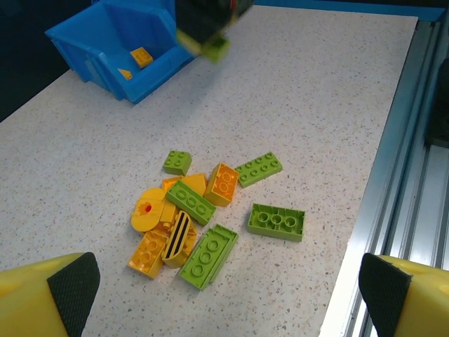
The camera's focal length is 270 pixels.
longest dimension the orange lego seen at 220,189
5.4 cm
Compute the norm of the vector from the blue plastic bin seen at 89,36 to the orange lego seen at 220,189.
50.6 cm
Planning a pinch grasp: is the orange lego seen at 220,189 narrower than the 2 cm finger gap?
no
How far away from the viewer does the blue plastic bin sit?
60.7 cm
